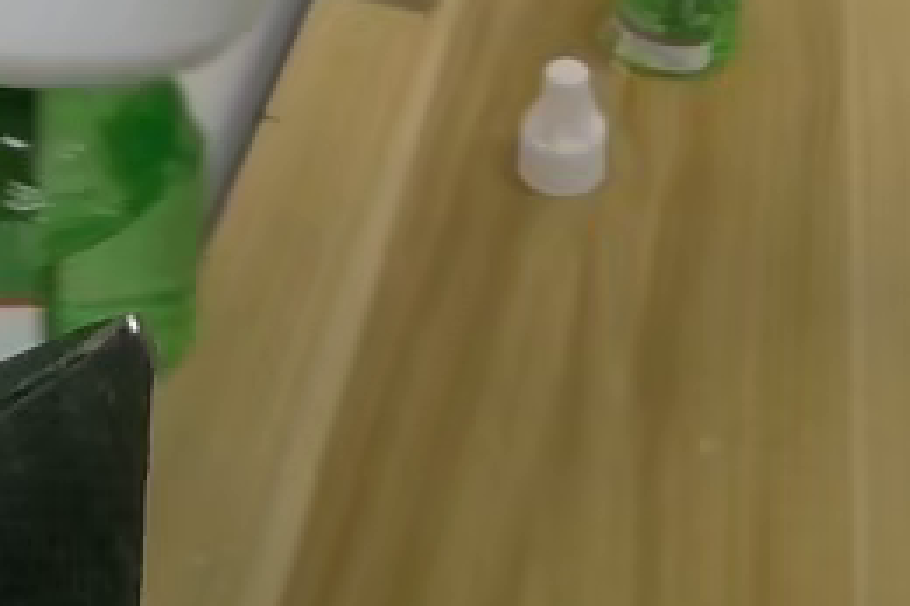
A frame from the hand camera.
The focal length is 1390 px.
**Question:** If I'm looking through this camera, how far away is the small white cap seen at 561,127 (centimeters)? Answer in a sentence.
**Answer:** The z-distance from the camera to the small white cap seen at 561,127 is 41.1 cm.

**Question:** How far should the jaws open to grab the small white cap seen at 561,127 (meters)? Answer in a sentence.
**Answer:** The estimated width of the small white cap seen at 561,127 is 0.026 m.

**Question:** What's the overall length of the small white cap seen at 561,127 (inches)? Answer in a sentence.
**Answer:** The estimated length of the small white cap seen at 561,127 is 1.7 in.

